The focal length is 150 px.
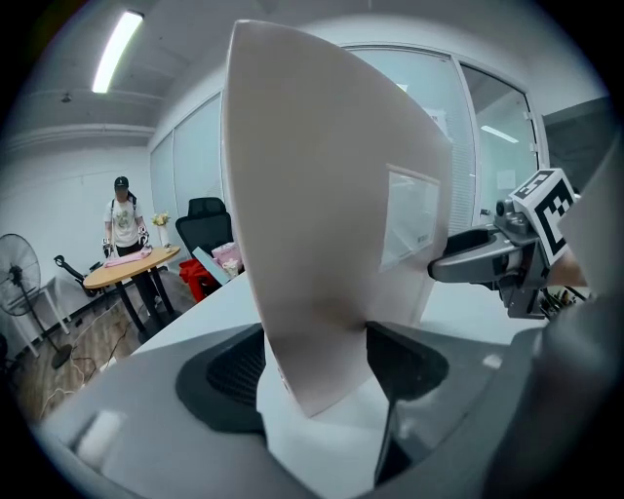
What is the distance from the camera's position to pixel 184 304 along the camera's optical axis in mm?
1401

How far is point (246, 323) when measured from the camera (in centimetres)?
30.1

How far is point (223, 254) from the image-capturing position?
3.624 ft

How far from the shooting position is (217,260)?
1096mm

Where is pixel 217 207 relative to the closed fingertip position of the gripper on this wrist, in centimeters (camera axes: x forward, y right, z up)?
(102.4, -84.8, 44.7)

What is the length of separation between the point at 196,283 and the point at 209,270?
0.392 feet

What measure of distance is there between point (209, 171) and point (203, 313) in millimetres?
1591

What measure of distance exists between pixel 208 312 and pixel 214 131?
1.757 m

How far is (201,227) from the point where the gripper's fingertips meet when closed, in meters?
1.358

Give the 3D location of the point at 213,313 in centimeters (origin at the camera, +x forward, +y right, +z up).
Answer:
(32.4, -26.2, -16.1)

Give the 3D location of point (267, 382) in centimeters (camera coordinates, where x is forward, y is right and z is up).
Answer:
(17.2, -6.9, -19.6)

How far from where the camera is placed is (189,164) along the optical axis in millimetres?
1290

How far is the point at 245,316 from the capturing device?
32.3 cm

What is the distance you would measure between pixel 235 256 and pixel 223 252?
10.3 cm

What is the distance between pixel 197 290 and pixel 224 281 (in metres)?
0.206

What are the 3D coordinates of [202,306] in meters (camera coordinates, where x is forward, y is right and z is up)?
(0.346, -0.315, -0.156)

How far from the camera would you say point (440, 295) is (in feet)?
1.129

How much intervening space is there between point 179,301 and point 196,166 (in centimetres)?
166.8

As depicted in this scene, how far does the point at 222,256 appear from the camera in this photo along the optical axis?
1099 millimetres

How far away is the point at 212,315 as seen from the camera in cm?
31.7
